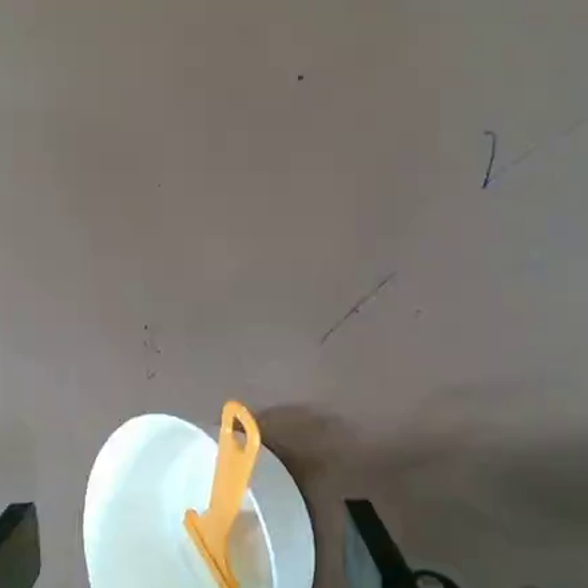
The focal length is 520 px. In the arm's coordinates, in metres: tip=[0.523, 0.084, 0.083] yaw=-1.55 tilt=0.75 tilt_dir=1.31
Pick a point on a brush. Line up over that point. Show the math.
Brush: at (225, 495)
Where the gripper would land: (338, 462)
Offset right in the image ≈ -0.024 m
Offset up in the image ≈ -0.008 m
Image right, in the arm's axes = (cos(yaw), sin(yaw)) = (cos(-1.55), sin(-1.55)) = (0.021, -1.000)
Image up, in the arm's axes = (-sin(yaw), cos(yaw)) = (1.000, 0.021)
Move = offset right × image right + offset up × image up = -0.024 × (0.021, -1.000) + (-0.008) × (1.000, 0.021) = (-0.009, 0.024) m
New position = tip + move = (0.523, 0.084) + (-0.009, 0.024) = (0.514, 0.108) m
Distance to move = √((-0.009)² + 0.024²) = 0.026 m
Lined up already (within 0.02 m)? 0.026 ≥ 0.02, so no
